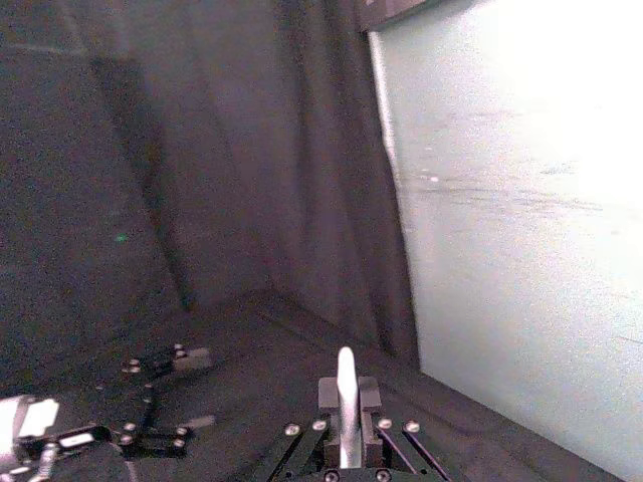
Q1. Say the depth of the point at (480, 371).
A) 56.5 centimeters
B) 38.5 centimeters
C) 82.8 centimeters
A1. C

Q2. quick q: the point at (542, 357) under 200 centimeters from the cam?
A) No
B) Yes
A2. B

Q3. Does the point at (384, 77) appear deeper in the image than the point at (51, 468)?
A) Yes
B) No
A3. A

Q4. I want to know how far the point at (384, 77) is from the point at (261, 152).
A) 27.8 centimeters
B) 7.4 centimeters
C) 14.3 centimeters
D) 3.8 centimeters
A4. A

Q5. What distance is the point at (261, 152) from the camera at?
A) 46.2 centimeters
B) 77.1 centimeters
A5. B

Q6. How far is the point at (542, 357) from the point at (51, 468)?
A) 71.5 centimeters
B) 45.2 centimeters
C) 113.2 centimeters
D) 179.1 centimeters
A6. A

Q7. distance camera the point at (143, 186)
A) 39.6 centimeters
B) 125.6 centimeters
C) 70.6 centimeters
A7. C

